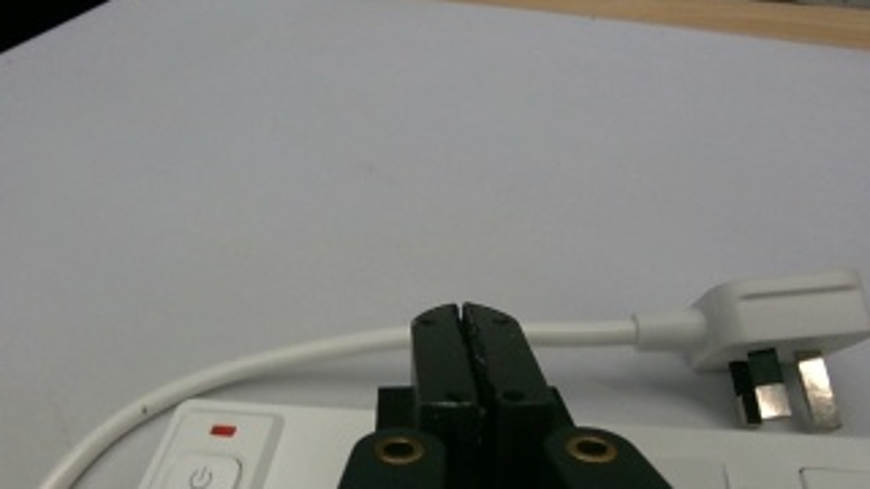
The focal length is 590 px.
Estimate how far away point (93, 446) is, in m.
0.177
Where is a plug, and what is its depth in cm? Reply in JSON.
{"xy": [765, 324], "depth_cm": 14.1}
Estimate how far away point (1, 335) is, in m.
0.227
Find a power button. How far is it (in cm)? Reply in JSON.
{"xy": [205, 474], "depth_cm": 14.1}
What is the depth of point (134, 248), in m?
0.253
